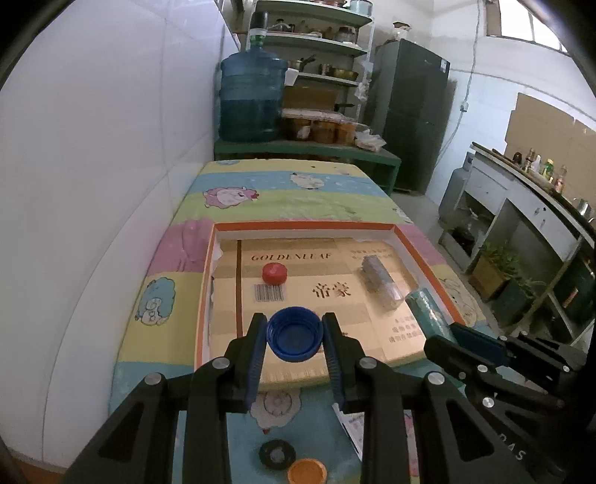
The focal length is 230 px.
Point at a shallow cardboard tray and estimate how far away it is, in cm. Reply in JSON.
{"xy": [305, 226], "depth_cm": 34.5}
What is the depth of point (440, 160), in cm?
181.1
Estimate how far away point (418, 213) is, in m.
1.736
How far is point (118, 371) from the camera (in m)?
0.163
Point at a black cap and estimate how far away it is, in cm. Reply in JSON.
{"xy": [277, 454], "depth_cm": 13.1}
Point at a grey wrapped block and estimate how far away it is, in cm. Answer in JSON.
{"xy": [381, 282], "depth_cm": 27.5}
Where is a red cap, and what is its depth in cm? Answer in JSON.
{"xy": [275, 273], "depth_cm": 26.9}
